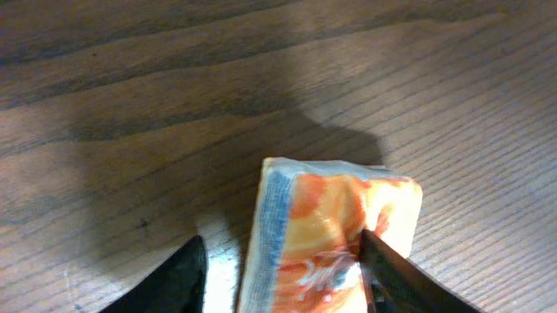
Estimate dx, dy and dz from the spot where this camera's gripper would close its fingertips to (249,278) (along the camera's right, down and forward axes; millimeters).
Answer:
(-10, 10, 8)

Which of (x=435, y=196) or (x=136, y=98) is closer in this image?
(x=136, y=98)

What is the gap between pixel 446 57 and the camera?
114 mm

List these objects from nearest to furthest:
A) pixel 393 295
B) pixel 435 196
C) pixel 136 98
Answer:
pixel 393 295
pixel 136 98
pixel 435 196

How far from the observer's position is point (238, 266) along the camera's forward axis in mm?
108

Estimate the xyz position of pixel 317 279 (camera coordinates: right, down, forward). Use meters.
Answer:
(0.014, 0.042, 0.096)

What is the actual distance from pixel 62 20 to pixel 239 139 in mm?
64

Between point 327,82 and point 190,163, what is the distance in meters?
0.058

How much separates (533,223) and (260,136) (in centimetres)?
14.3

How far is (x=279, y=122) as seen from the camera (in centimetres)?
10.3

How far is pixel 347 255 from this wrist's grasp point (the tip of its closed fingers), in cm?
2.5

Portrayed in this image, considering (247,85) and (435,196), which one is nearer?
(247,85)

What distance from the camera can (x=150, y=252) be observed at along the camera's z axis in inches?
3.94

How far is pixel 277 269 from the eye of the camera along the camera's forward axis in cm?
9.2

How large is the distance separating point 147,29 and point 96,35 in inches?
0.60

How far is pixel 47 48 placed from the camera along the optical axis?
0.084 meters

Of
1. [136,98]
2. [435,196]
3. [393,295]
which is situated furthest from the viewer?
[435,196]

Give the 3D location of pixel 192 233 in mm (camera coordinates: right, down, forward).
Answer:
(-30, 28, 102)

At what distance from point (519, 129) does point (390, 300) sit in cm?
10.9

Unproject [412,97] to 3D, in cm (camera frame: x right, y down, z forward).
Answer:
(5.5, -2.3, 11.3)

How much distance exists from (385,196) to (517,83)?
0.282 feet

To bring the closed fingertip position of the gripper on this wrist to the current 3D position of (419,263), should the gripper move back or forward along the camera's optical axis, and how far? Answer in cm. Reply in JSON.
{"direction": "forward", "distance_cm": 3.1}

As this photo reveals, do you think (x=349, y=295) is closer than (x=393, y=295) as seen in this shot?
No

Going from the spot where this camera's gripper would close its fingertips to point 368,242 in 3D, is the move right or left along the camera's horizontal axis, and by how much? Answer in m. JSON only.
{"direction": "right", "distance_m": 0.029}

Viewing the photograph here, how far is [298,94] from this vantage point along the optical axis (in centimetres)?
10.3

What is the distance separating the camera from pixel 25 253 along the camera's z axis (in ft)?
0.300

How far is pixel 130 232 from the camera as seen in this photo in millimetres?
98
